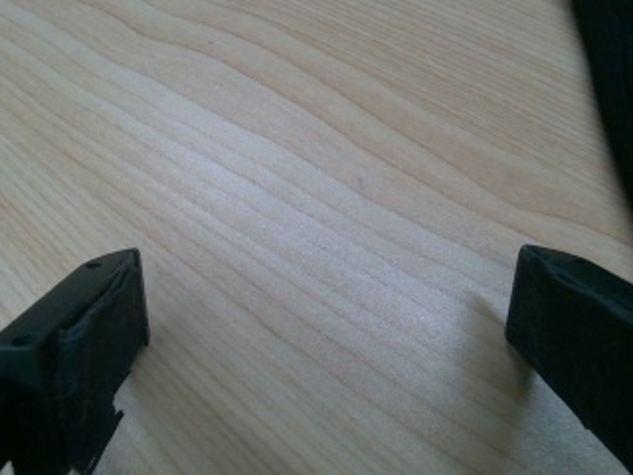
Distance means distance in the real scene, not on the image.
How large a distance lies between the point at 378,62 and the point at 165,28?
0.08m

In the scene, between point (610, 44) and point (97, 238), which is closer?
point (97, 238)

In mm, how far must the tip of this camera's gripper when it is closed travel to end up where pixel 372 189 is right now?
26

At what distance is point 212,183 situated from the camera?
0.12m

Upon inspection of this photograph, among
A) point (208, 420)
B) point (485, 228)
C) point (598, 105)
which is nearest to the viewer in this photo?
point (208, 420)

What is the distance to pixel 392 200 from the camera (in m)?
0.12

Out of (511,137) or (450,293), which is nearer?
(450,293)

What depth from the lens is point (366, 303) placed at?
0.343 feet

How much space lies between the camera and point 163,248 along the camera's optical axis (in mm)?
108

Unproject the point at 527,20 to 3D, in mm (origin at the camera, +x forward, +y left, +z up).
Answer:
(160, -76, 78)

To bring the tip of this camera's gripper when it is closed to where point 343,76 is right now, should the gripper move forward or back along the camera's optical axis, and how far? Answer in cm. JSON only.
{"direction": "forward", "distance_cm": 2.9}

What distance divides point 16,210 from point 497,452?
131mm

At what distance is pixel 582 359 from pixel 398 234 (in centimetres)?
5.2

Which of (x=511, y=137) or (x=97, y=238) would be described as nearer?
(x=97, y=238)

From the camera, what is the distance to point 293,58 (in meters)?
0.14

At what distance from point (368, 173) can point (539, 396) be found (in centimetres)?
6.8

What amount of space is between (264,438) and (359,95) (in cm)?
10.2

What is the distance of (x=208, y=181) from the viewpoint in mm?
119

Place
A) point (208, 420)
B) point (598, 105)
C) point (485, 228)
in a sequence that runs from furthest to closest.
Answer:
1. point (598, 105)
2. point (485, 228)
3. point (208, 420)

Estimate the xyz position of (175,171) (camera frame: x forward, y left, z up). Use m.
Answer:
(0.120, 0.040, 0.019)

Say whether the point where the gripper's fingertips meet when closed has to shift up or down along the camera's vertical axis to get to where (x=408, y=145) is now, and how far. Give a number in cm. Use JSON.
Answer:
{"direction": "up", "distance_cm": 3.4}

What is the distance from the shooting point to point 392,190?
121mm

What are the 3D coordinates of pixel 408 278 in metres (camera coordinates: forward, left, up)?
(0.108, -0.023, -0.010)

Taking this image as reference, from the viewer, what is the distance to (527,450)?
92 mm

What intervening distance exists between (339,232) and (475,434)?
0.180 feet

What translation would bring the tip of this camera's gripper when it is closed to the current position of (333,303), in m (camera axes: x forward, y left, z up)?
(-0.009, -0.003, -0.010)

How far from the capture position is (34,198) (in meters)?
0.11
